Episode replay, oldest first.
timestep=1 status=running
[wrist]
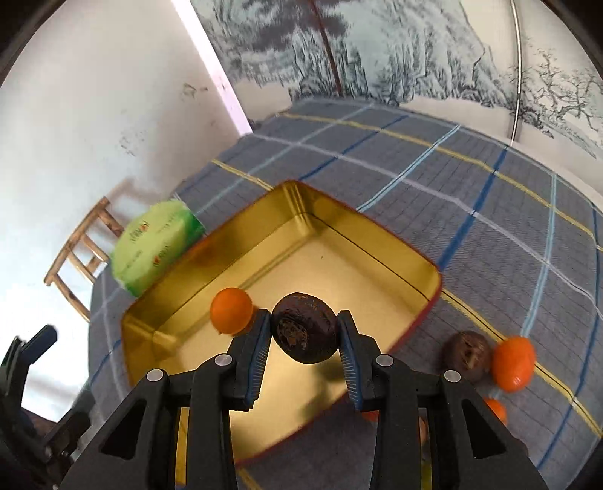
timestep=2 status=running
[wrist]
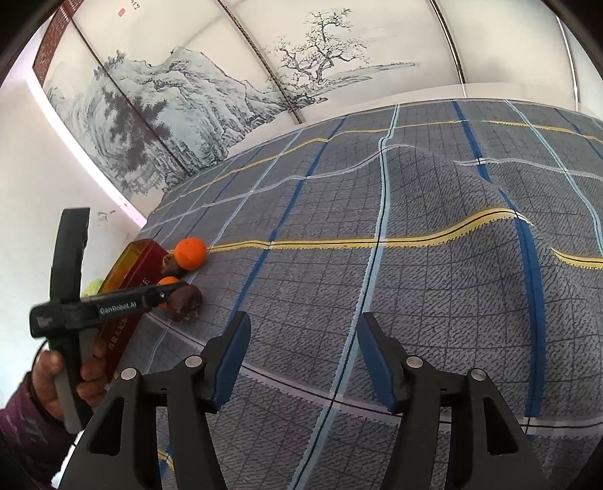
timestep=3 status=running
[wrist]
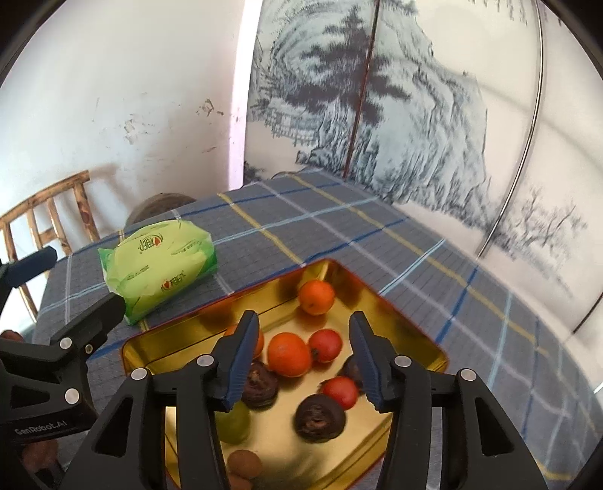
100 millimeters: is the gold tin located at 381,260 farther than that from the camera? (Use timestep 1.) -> Yes.
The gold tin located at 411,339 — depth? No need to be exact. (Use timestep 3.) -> It's 204 millimeters away.
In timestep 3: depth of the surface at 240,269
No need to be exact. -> Its depth is about 297 millimeters.
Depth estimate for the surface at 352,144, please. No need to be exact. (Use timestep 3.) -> It's 647 millimeters away.
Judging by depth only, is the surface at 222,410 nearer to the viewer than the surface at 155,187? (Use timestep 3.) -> Yes.
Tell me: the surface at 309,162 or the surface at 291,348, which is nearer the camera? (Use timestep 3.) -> The surface at 291,348 is nearer the lens.
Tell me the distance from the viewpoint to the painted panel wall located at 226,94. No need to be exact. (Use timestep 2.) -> Roughly 564 millimeters.
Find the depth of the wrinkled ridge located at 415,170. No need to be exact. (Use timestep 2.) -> 164 millimeters.
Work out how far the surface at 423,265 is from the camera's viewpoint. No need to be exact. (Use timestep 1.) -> It's 140 millimeters away.
